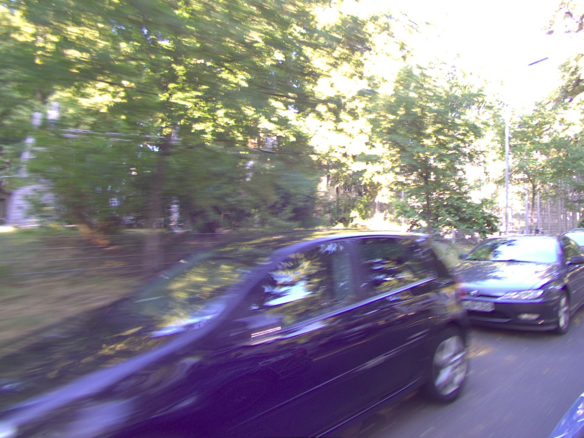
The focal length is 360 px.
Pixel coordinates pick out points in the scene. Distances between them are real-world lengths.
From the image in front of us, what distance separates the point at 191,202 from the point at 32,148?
374 cm

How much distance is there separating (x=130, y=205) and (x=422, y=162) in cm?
803

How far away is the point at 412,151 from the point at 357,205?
24.0 meters

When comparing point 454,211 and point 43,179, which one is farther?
point 454,211

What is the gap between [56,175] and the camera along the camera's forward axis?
6911 millimetres

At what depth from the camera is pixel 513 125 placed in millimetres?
15732

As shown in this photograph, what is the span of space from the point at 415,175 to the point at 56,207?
29.0 ft

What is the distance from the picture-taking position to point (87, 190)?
722 centimetres

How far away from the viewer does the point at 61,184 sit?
293 inches

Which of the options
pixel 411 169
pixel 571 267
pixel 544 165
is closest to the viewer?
pixel 571 267

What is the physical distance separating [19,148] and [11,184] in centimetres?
90

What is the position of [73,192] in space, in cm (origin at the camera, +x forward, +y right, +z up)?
(769, -456, 54)

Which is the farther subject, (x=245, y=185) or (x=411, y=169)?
(x=411, y=169)

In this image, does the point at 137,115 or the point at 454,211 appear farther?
the point at 454,211

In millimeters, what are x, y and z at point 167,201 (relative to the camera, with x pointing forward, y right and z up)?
(8341, -2821, 387)

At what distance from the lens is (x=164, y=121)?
560 cm

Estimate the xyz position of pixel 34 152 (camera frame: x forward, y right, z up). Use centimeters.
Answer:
(769, -535, 134)

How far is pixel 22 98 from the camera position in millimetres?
5323

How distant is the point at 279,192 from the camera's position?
1003 centimetres

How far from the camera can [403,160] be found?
9866 mm

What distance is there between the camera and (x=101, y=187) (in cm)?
706

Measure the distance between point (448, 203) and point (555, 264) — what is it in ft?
40.3

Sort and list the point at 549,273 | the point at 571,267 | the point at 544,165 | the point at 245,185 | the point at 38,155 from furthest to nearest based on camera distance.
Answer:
the point at 544,165
the point at 38,155
the point at 245,185
the point at 571,267
the point at 549,273
